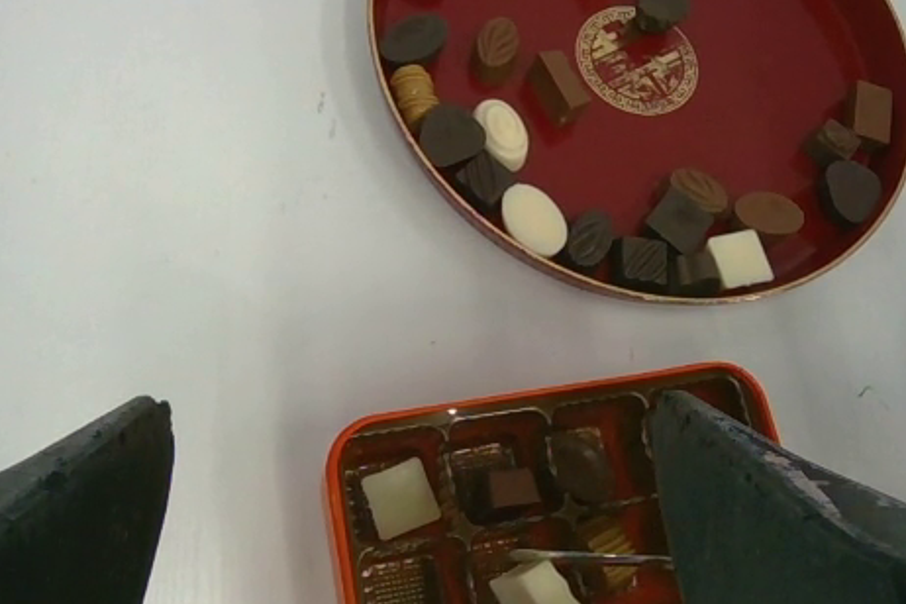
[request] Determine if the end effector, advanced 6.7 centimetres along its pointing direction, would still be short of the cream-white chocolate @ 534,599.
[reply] No.
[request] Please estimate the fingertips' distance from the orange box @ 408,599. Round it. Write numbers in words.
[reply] Twenty-one centimetres.
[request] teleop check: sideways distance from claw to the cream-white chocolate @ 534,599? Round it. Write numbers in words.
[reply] Right by five centimetres.
